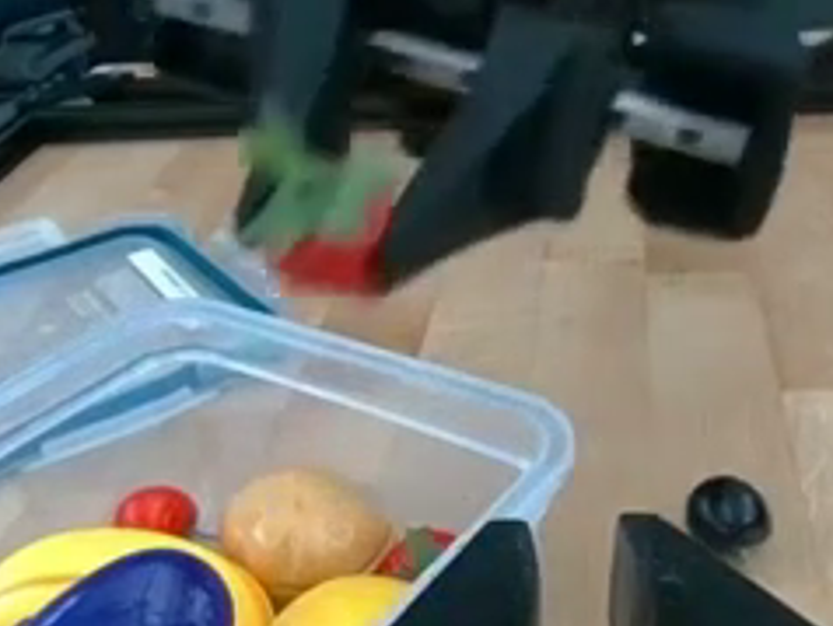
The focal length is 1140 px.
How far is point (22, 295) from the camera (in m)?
0.529
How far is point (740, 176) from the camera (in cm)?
30.5
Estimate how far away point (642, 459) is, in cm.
39.5
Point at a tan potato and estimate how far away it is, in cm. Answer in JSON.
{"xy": [302, 526], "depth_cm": 32.1}
